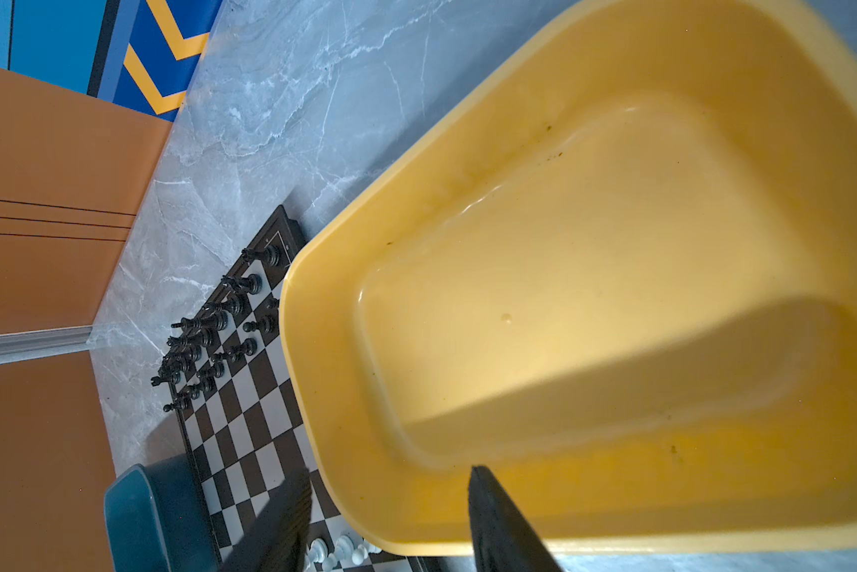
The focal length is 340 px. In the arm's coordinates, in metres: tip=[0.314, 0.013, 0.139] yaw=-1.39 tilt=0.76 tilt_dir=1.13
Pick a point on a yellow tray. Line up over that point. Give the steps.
Yellow tray: at (595, 234)
Spot straight below the gripper: (517, 376)
Offset right in the image: about 0.037 m
Offset up in the image: about 0.073 m
Image right, in the arm's axes = (cos(yaw), sin(yaw)) = (cos(-1.39), sin(-1.39)) = (0.180, -0.984)
Image up, in the arm's axes = (-sin(yaw), cos(yaw)) = (0.984, 0.180)
Move = offset right * image right + offset up * image up = 0.037 * (0.180, -0.984) + 0.073 * (0.984, 0.180) = (0.078, -0.023) m
New position = tip + move = (0.314, 0.013) + (0.078, -0.023) = (0.392, -0.010) m
Distance to move = sqrt(0.078^2 + (-0.023)^2) = 0.081 m
Lined up to begin with (within 0.02 m)? 0.081 >= 0.02, so no
